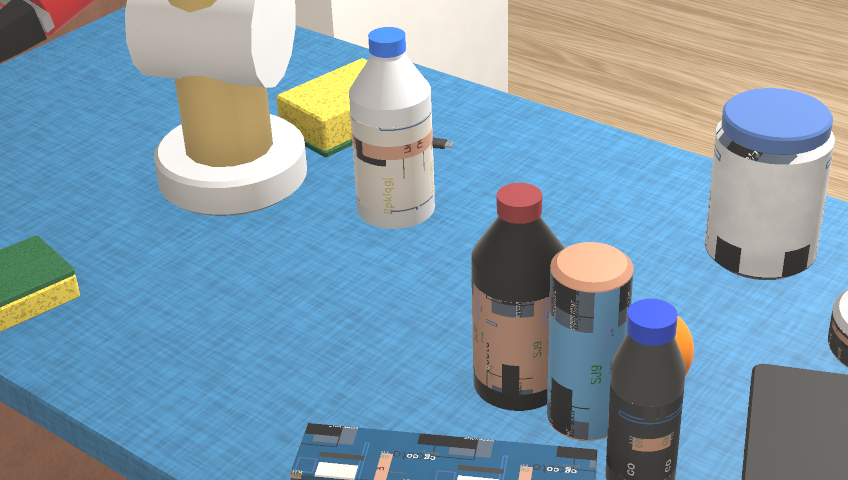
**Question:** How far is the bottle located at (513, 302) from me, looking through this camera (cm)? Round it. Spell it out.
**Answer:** Ninety centimetres.

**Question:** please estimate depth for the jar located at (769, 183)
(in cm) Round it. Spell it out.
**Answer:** One hundred one centimetres.

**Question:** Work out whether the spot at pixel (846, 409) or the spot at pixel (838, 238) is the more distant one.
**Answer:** The spot at pixel (838, 238).

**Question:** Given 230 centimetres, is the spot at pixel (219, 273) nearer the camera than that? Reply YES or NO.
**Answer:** YES.

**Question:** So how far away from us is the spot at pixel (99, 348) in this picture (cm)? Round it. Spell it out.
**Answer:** One hundred two centimetres.

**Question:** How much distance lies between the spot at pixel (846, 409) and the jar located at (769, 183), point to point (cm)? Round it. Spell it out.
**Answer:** Eighteen centimetres.

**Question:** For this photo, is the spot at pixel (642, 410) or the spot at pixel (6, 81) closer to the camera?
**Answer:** The spot at pixel (642, 410).

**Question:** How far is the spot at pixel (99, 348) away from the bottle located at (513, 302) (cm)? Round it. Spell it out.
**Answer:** Thirty-three centimetres.

